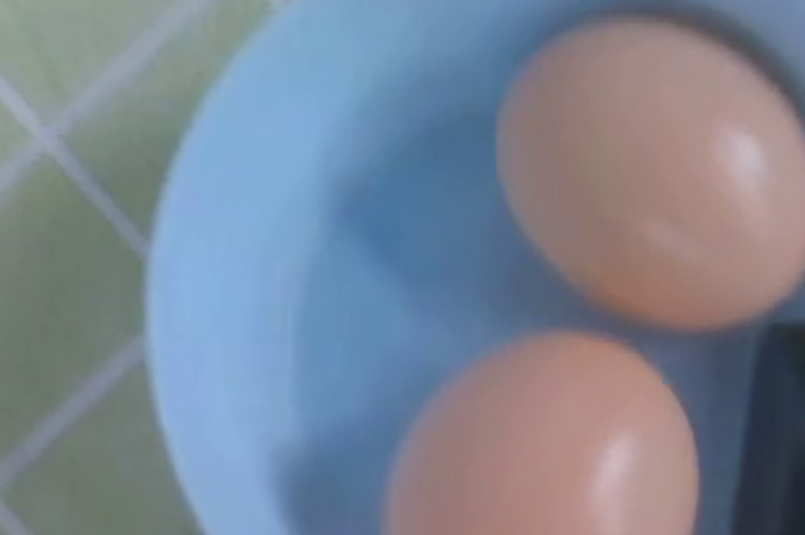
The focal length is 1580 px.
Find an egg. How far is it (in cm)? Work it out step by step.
Position in the image: (660, 170)
Edges: (533, 55), (790, 290)
Apparent size = √((790 − 533)² + (290 − 55)²) = 348 px
Actual size ≈ 5.4 cm
Distance = focal length × actual size / apparent size = 1580 × 5.4 / 348 = 24.5 cm
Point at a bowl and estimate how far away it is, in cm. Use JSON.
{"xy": [237, 248], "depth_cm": 26.3}
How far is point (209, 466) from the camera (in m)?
0.237
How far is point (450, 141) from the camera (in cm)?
28.4
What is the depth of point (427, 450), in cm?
23.9
